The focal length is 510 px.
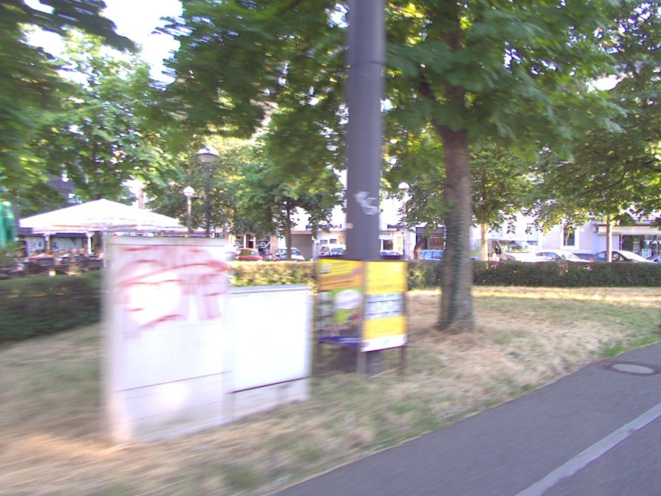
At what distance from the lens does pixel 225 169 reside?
3194 centimetres

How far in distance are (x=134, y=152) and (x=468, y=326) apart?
61.9ft

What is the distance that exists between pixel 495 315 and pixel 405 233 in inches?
431

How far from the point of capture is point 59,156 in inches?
950

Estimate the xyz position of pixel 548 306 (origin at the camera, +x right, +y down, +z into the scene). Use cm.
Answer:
(450, 115, 1051)

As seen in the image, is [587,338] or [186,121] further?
[587,338]

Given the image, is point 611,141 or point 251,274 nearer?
point 251,274

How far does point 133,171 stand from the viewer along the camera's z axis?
22401mm

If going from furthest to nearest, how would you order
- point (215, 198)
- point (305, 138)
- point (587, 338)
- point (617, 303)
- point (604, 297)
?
point (215, 198)
point (604, 297)
point (617, 303)
point (305, 138)
point (587, 338)

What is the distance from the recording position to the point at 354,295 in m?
5.13

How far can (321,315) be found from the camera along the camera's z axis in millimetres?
5407

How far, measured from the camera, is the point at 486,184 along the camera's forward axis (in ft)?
74.0

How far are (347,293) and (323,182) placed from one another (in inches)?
735

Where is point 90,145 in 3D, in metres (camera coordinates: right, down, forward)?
(-10.42, -4.27, 21.98)

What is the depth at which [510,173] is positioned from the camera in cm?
2073

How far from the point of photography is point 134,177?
22.3 m

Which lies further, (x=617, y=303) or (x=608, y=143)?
(x=608, y=143)

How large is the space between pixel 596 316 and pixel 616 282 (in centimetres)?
873

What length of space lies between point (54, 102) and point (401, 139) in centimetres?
897

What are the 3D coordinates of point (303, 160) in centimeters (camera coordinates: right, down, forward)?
(-48, -151, 909)

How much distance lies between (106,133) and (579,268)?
62.0 ft

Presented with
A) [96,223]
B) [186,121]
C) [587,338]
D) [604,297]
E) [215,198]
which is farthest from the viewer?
[215,198]

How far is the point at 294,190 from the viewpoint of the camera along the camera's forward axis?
10209 millimetres
